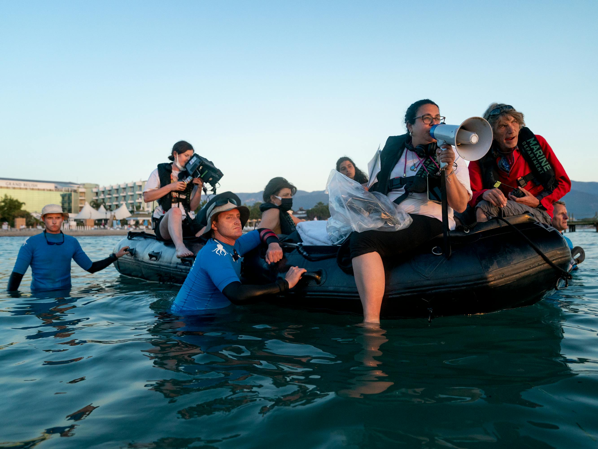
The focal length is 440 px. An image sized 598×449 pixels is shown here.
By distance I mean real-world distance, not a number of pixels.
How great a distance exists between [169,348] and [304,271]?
129 centimetres

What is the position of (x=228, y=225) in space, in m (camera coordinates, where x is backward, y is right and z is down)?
(-4.04, -0.66, 0.01)

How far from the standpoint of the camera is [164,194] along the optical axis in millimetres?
6473

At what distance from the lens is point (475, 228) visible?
3.60 m

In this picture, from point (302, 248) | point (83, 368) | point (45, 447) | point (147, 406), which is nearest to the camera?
point (45, 447)

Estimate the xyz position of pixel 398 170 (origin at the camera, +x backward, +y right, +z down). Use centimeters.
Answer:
(-377, 86, -47)

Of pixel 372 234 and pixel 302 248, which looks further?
pixel 302 248

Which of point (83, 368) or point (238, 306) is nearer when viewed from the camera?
point (83, 368)

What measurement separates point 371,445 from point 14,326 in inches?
145

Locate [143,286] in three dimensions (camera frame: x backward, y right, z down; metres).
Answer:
(-6.80, -2.43, 0.97)

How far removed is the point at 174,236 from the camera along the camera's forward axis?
623 cm

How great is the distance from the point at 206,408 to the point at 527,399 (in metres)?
1.52

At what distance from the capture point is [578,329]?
3.41m

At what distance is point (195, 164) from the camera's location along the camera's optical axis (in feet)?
21.0

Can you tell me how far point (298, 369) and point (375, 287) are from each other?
1.10 meters

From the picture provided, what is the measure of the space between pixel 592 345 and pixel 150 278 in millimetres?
6241

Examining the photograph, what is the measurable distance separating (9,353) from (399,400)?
108 inches

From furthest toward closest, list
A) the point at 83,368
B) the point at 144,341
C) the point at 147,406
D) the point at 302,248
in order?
the point at 302,248 → the point at 144,341 → the point at 83,368 → the point at 147,406

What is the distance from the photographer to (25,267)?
5891 millimetres

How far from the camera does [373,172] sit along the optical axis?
394 centimetres

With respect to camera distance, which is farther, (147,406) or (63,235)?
(63,235)

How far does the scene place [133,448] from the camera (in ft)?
5.69

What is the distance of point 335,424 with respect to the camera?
187 centimetres
